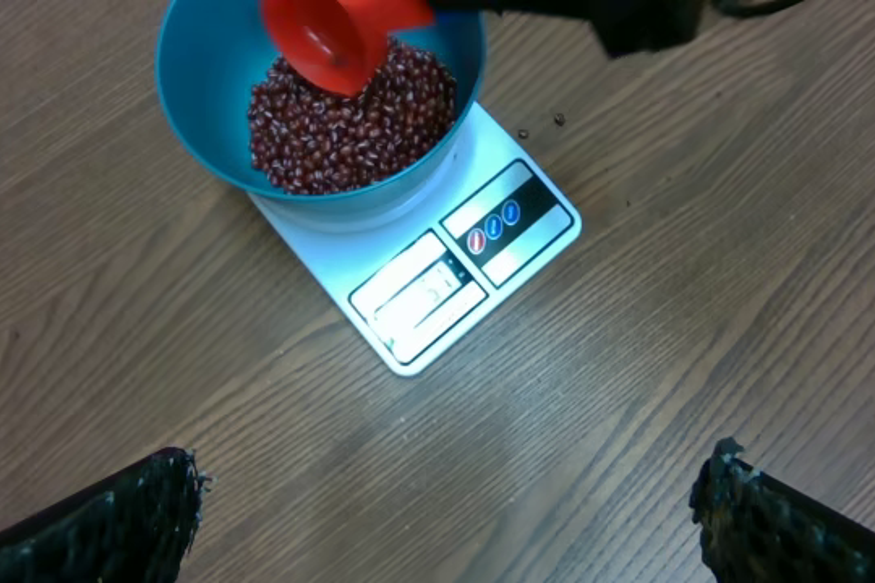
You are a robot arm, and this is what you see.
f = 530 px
### Determine whether the deep bright blue bowl at (216, 49) is positioned to the right of the gripper in the frame.
No

### Determine whether the white scale at (422, 261) is positioned to the right of the gripper in the frame.
No

### How far must the jaws travel forward to reach the level of the white scale at (422, 261)? [cm] Leave out the unit.
23.1

### What is the remaining forward travel for the fingers to reach the deep bright blue bowl at (216, 49)? [cm] Leave out the unit.
26.0

